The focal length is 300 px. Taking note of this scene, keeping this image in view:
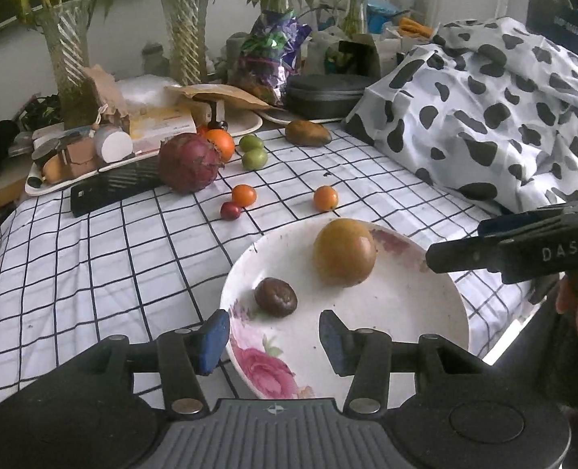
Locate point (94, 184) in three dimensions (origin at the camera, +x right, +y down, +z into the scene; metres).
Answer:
(-0.268, -0.073, 0.350)

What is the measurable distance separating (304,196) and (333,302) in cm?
16.1

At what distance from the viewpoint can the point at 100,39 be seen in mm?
699

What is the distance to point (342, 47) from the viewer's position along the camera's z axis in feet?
1.983

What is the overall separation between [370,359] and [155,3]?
1.148m

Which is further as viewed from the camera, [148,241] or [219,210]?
[219,210]

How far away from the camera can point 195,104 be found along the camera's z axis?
49.6 centimetres

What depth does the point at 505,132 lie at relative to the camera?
45.3cm

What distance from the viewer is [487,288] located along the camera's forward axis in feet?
0.911

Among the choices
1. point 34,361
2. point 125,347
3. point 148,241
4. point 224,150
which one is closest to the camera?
point 125,347

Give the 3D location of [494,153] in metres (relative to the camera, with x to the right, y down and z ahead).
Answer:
(0.313, -0.125, 0.367)

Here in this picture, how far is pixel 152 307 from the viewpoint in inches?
9.38

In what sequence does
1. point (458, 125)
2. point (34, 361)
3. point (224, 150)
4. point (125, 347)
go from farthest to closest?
1. point (458, 125)
2. point (224, 150)
3. point (34, 361)
4. point (125, 347)

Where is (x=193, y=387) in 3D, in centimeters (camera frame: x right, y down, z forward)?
(-2.4, 3.8, 6.5)

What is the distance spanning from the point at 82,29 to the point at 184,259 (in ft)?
1.640

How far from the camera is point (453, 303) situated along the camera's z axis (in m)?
0.229

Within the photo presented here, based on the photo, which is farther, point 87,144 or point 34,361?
point 87,144

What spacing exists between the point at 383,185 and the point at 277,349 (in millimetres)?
283

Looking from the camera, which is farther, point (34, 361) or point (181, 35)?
point (181, 35)

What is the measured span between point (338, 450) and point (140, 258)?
0.934 ft

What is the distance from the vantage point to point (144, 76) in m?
0.511

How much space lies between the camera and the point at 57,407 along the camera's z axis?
4.5 centimetres

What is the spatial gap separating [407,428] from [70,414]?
74 mm
